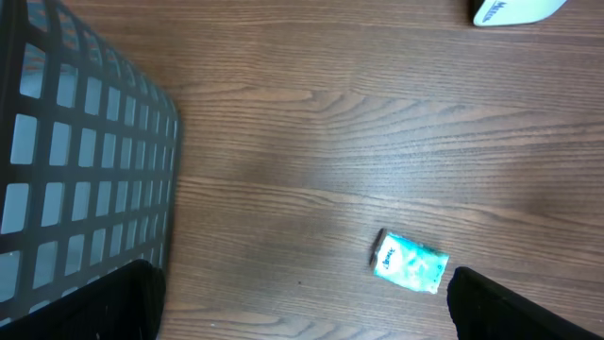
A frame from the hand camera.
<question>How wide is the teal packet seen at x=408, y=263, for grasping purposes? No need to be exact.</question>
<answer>5 centimeters.</answer>
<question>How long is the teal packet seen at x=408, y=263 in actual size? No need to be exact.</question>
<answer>8 centimeters.</answer>
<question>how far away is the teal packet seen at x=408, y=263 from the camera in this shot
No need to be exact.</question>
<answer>34 centimeters.</answer>
